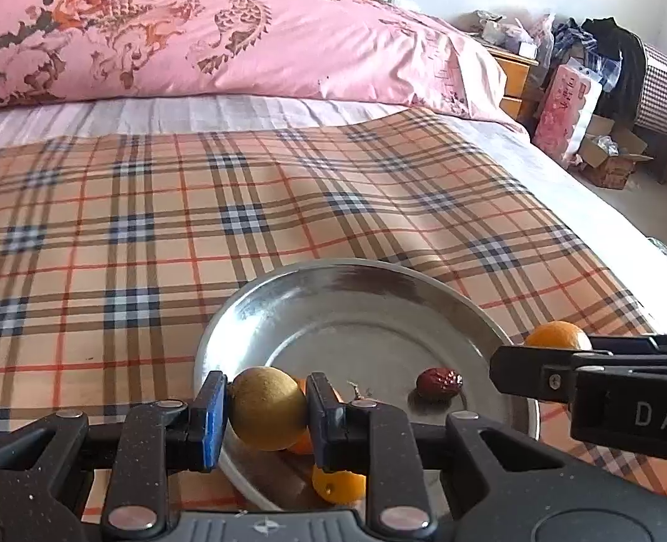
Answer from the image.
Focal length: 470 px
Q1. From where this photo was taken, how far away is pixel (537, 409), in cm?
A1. That's 26.3 centimetres.

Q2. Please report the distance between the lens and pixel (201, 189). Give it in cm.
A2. Somewhere near 42.3 centimetres.

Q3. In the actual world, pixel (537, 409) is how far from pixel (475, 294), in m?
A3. ~0.116 metres

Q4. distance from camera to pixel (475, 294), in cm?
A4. Approximately 35.6 centimetres.

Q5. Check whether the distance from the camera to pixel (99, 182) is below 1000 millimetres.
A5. yes

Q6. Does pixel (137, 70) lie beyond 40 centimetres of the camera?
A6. yes

